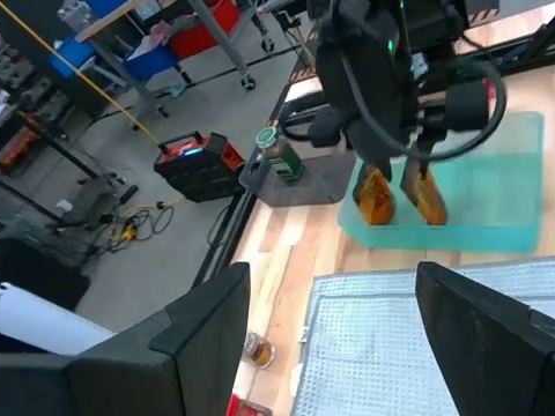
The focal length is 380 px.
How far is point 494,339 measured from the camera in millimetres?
67

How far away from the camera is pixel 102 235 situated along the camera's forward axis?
3070 mm

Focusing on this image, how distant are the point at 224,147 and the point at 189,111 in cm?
174.8

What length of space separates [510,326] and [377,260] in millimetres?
490

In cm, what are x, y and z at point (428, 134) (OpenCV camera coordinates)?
(15.4, -7.5, 37.2)

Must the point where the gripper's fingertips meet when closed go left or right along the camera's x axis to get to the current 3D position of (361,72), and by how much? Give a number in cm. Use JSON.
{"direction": "right", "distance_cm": 4.8}

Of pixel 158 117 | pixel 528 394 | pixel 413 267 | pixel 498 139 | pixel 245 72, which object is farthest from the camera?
pixel 158 117

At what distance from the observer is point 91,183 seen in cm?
354.7

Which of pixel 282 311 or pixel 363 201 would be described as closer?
pixel 363 201

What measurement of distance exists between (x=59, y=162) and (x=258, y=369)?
186.15 inches

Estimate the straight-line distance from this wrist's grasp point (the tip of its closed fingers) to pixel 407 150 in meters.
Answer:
0.243

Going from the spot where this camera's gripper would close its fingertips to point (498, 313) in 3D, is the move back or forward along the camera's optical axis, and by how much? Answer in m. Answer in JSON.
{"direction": "back", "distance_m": 0.039}

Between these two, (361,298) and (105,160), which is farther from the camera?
(105,160)

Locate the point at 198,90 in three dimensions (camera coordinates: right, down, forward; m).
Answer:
(-0.807, -1.205, 3.904)

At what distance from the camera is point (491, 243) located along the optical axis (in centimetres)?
43.5

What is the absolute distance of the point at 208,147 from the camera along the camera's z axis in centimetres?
210.2

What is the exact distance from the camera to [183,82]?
413.8 centimetres

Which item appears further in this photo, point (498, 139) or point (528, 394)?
point (498, 139)

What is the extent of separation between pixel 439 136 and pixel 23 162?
595.3 cm

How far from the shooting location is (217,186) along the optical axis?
7.746 feet

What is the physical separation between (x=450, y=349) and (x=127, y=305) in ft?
8.134

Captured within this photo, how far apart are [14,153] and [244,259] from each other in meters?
5.575

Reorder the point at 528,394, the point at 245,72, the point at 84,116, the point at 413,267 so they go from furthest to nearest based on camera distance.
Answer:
the point at 84,116 > the point at 245,72 > the point at 413,267 > the point at 528,394

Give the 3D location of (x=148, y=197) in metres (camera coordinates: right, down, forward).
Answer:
(-1.020, -0.088, 3.041)

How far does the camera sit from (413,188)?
451 mm

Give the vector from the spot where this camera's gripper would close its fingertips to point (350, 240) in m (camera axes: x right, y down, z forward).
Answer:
(0.100, 0.032, 0.480)

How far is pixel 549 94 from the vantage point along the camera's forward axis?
548 millimetres
